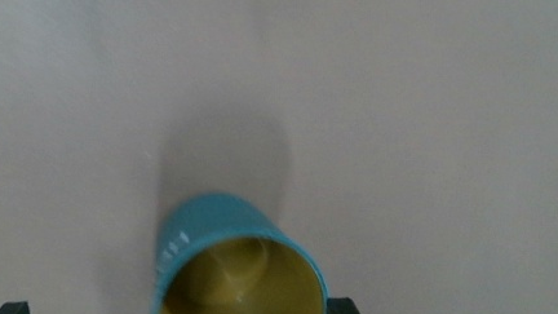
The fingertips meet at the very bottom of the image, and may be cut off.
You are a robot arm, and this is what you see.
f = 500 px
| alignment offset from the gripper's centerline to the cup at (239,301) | 2.8 cm to the right, then 6.0 cm down |
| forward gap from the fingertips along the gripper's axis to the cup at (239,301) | 12.7 cm |
